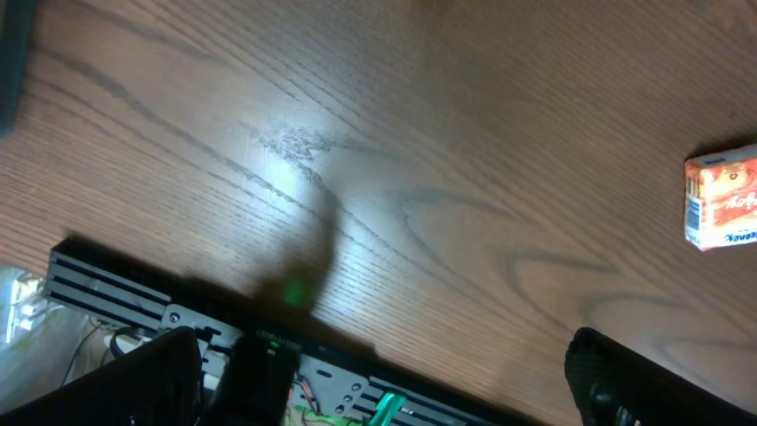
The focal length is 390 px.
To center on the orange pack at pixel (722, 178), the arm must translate right.
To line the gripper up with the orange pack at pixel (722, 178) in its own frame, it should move 9.8in right and 1.0in down.
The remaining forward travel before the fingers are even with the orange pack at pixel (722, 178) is 7.5in.
